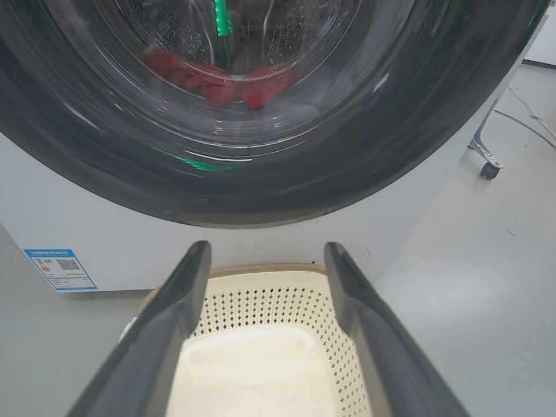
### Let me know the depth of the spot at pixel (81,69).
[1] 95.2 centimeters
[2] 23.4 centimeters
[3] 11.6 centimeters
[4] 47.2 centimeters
[2] 23.4 centimeters

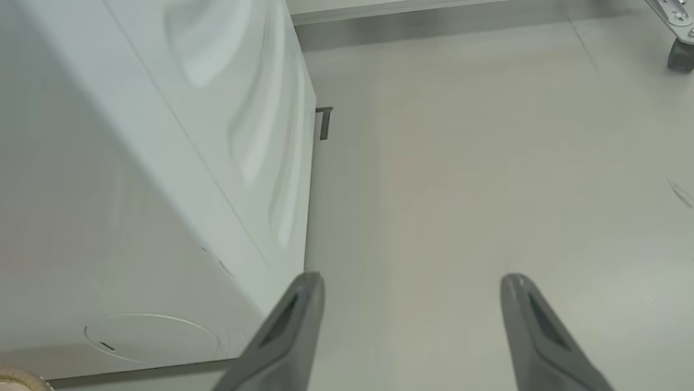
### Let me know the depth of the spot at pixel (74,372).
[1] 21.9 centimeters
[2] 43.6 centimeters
[2] 43.6 centimeters

